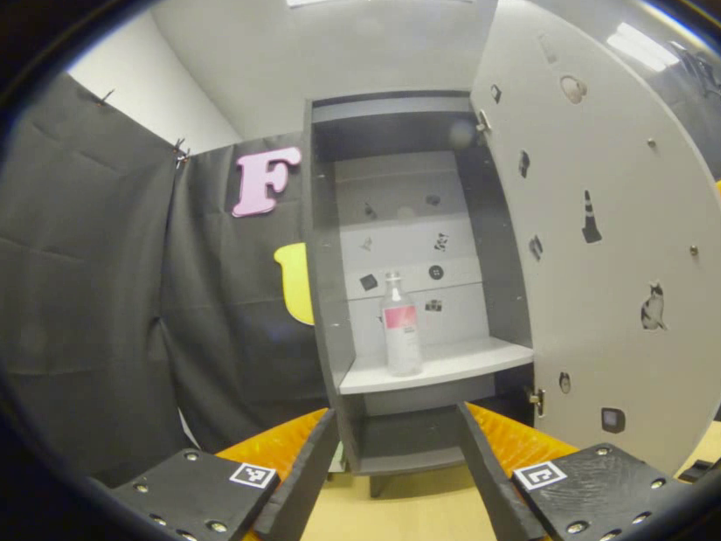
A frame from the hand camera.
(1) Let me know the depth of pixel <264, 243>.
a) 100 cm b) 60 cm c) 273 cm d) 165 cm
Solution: a
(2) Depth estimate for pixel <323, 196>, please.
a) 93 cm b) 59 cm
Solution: b
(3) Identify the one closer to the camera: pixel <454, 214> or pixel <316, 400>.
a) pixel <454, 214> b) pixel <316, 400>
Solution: a
